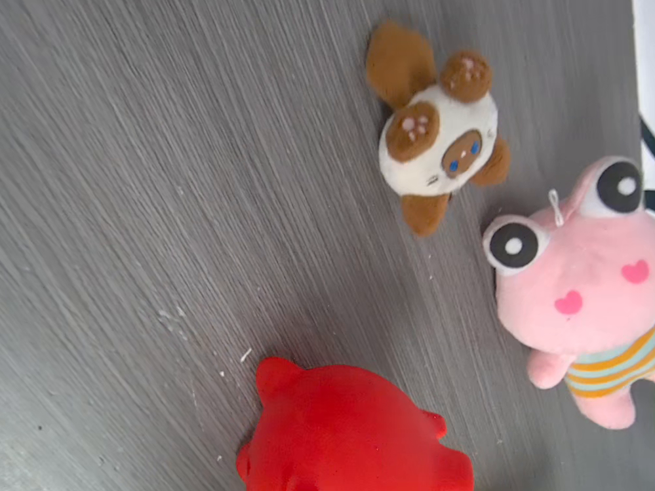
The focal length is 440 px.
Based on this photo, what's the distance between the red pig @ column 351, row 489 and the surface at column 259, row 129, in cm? ~17.5 centimetres
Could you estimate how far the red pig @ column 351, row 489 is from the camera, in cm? 18.7 centimetres from the camera.
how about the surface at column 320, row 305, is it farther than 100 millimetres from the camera yes
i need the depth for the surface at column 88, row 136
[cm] I'd say 20.1 centimetres.
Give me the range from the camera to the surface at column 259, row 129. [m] Close to 0.245 metres.
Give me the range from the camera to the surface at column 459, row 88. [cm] Somewhere near 25.6 centimetres.
